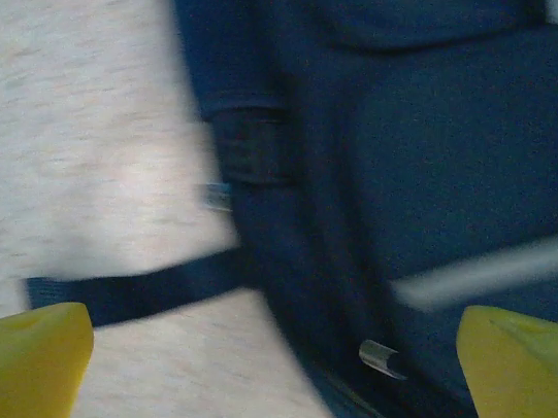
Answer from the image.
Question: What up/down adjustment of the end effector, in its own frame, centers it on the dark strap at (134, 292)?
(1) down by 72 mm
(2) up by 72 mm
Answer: 1

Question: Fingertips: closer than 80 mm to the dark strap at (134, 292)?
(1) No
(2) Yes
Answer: 1

